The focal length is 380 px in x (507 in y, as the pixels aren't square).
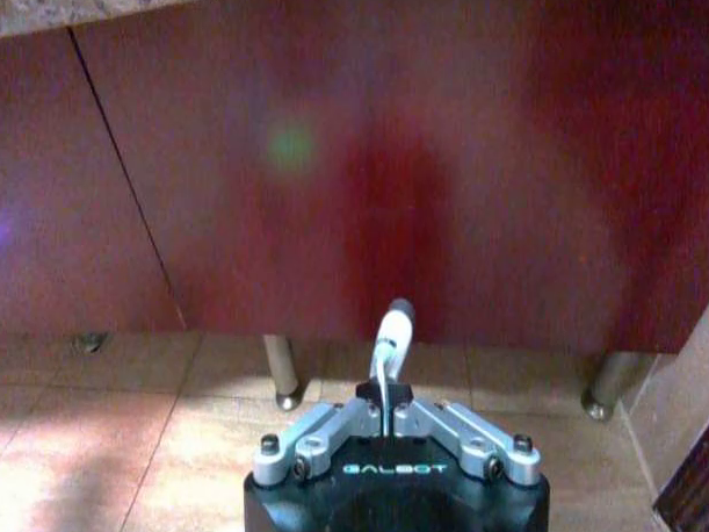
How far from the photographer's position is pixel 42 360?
0.877 meters

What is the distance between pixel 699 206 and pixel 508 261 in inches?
8.40

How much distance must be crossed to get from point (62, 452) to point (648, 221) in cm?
103.3

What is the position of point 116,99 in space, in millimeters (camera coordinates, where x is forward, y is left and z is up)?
(437, 273, 143)

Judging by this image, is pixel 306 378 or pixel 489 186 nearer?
pixel 489 186

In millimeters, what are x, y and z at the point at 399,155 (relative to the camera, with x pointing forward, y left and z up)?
(437, -53, 97)

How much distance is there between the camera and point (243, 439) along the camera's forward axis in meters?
0.769

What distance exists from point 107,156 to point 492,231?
49.0 centimetres

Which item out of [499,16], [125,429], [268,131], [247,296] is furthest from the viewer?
[125,429]

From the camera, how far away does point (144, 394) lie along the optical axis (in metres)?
0.825

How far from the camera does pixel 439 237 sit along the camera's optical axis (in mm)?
488

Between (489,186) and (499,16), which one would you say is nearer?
(499,16)

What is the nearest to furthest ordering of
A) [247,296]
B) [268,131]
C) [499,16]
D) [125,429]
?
1. [499,16]
2. [268,131]
3. [247,296]
4. [125,429]

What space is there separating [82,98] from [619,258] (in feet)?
2.197

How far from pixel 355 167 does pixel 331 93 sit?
7.2cm

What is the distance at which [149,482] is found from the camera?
717 millimetres

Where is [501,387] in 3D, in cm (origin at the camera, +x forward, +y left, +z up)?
(76.4, -30.3, -18.7)

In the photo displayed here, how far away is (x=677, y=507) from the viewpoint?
55.3 centimetres

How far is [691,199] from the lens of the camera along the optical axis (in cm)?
42.3

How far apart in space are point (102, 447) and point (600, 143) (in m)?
0.927

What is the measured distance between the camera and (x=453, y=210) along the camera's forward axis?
0.466 m

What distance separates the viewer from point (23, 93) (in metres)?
0.445

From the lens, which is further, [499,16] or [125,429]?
[125,429]
